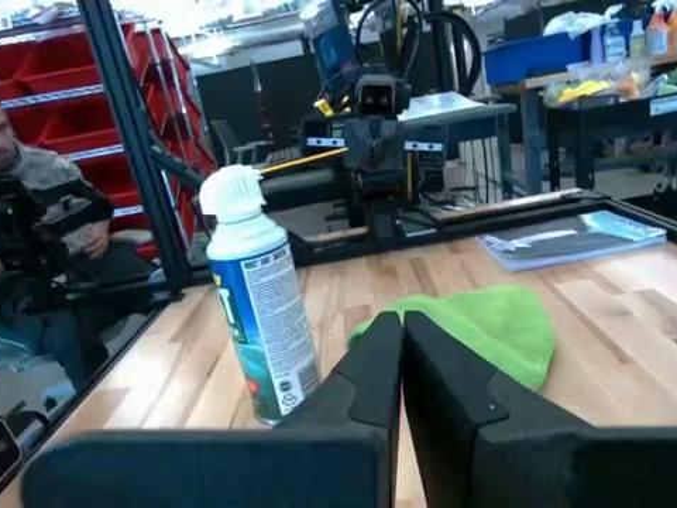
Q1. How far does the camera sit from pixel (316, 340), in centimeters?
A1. 52.1 cm

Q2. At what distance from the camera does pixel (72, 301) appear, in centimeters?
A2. 81.7 cm

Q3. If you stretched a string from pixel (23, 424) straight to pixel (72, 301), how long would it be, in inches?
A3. 16.8 in

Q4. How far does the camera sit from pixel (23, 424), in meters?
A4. 0.433 m

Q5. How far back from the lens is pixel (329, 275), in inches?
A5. 28.0 in

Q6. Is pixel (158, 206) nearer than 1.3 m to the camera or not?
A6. Yes

